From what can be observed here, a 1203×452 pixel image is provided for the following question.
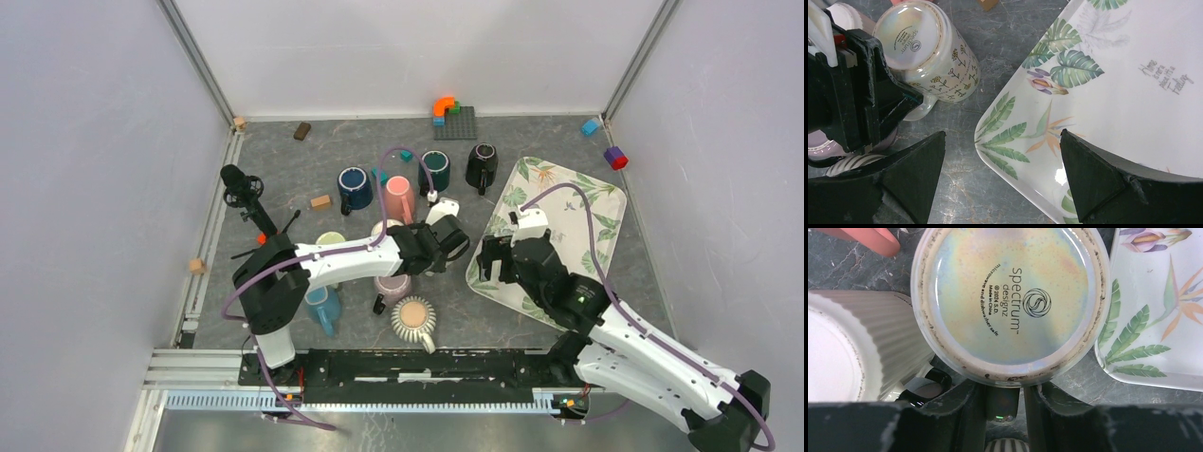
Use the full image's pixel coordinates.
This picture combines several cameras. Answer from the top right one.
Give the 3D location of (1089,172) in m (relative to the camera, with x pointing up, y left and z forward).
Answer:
(-0.029, -0.042, 0.099)

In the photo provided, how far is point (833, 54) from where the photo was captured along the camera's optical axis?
118mm

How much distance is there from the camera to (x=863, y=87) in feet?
0.484

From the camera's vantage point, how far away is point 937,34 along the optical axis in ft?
0.627

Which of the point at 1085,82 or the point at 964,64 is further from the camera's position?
the point at 1085,82

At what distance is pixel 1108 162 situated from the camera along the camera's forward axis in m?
0.086

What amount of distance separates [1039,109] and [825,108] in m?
0.223

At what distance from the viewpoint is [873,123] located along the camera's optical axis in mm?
165

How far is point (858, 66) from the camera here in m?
0.138

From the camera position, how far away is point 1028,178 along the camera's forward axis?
270 mm

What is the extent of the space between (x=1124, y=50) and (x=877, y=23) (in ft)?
0.983

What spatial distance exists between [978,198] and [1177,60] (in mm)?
323

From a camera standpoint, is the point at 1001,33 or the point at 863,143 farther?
the point at 1001,33

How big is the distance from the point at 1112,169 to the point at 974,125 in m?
0.233

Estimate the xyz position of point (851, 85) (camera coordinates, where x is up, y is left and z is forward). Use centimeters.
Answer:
(1.8, 10.2, 13.3)

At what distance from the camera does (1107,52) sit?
27.5cm

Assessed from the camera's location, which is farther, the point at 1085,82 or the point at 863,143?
the point at 1085,82

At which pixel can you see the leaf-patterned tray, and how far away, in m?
[1106, 84], 0.270 m
